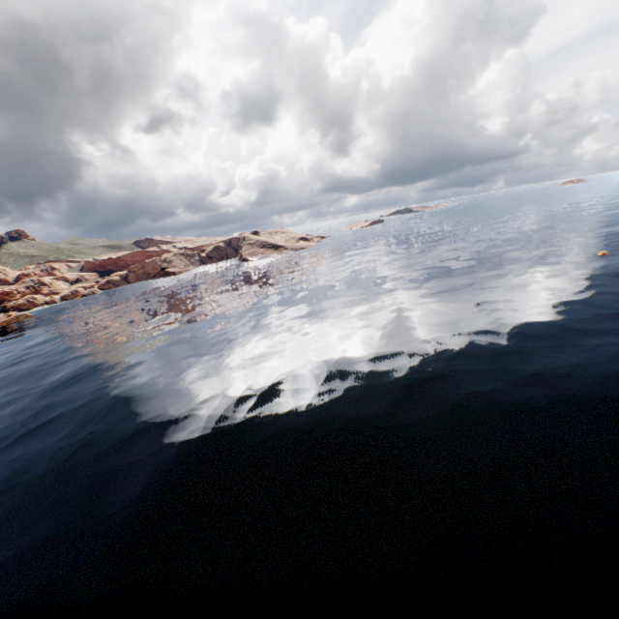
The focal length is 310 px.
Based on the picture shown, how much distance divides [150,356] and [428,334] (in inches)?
1259

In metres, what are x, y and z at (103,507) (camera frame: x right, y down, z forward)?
(-11.03, 10.56, 16.53)

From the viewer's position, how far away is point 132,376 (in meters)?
32.8

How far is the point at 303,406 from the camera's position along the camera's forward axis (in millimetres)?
21938

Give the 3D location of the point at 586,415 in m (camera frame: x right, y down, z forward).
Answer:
(14.79, 5.65, 16.52)

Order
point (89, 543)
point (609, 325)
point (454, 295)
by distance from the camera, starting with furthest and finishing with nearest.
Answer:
point (454, 295)
point (609, 325)
point (89, 543)

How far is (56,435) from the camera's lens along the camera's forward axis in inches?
955

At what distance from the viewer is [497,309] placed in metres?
32.3

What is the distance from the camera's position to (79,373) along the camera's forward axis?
119 feet

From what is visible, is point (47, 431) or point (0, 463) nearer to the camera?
point (0, 463)

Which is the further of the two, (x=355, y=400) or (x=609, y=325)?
(x=609, y=325)

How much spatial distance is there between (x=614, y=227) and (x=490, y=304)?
4883cm

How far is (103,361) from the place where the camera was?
3912 cm

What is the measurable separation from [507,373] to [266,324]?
2801 centimetres

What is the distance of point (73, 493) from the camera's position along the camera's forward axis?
17891 millimetres

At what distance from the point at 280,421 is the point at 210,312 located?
36.4 m

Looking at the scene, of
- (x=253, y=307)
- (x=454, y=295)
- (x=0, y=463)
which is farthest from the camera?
(x=253, y=307)

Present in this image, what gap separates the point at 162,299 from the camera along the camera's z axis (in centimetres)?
7469

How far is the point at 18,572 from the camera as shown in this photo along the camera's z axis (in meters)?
13.8

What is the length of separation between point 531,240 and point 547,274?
2789 cm

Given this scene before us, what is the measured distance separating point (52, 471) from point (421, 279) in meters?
47.7

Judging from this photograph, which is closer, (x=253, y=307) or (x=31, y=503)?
(x=31, y=503)

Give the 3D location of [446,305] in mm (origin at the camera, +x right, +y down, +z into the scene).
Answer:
(15933, -507, 36031)
